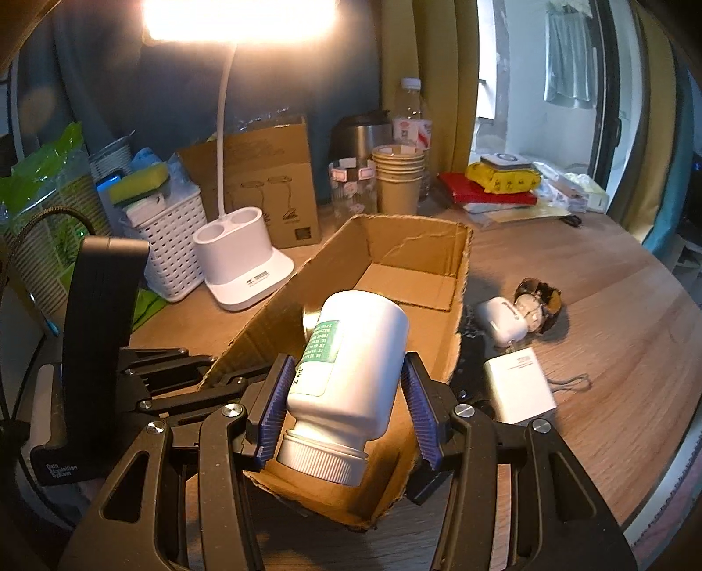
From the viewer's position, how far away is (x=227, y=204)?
12.66 inches

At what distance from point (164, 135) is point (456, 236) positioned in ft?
1.527

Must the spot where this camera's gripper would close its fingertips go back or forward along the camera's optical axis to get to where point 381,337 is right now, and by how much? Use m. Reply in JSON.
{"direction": "back", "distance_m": 0.026}

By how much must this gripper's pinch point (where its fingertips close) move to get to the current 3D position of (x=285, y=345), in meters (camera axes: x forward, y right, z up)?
(0.081, -0.050, -0.009)

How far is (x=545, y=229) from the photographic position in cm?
36.8

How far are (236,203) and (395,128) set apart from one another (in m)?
0.267

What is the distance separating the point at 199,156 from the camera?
0.852ft

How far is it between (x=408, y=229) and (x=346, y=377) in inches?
8.74

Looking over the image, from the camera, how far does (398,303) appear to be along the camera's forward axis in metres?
0.270

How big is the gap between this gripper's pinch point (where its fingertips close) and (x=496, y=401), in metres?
0.119

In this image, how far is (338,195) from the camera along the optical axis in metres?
0.341

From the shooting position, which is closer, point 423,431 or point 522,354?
point 423,431

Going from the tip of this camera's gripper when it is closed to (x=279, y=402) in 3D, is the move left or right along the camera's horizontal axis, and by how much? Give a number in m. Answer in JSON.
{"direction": "left", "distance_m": 0.025}

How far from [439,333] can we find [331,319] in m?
0.157

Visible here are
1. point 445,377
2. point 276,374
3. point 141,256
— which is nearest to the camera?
point 141,256

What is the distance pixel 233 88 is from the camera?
289 mm

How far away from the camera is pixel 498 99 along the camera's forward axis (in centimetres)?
154.7

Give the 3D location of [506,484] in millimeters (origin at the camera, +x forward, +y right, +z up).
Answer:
(127, 111, -137)

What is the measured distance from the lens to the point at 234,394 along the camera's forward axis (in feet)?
0.440

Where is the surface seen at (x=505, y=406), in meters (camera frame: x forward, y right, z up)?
(0.152, 0.110, -0.083)

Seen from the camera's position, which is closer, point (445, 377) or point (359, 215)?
point (445, 377)

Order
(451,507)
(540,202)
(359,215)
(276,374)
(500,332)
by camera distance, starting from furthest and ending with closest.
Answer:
(540,202) → (359,215) → (500,332) → (276,374) → (451,507)

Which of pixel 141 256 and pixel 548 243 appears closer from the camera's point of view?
pixel 141 256

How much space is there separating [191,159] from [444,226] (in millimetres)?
300

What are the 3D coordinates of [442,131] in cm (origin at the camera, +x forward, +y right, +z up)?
(41.4, 17.5, 28.5)

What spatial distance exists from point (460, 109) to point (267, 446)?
0.538m

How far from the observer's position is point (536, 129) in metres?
1.654
